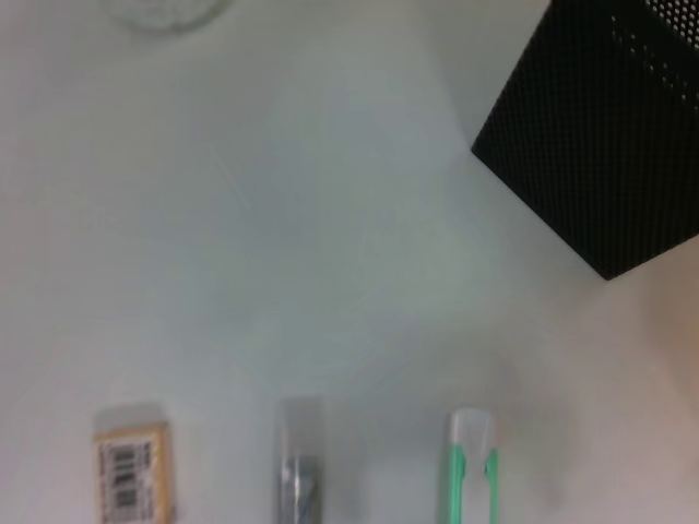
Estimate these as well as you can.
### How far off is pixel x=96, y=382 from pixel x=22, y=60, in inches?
5.0 in

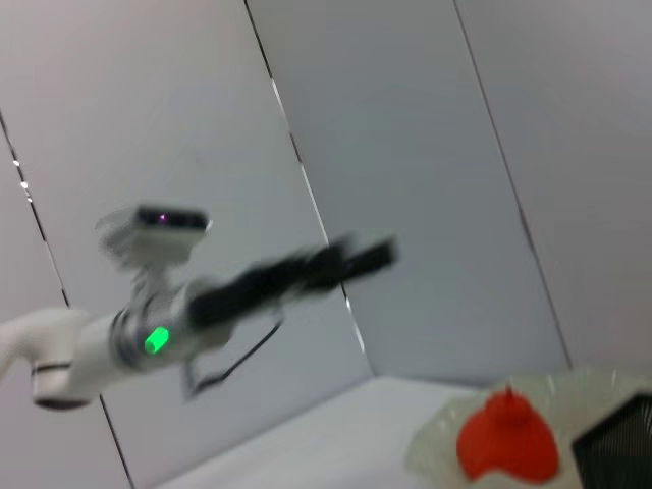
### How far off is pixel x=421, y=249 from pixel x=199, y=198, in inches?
13.6 in

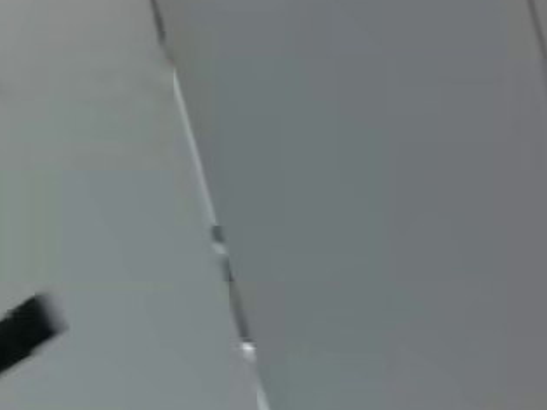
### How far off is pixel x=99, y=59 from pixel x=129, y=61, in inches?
1.1 in

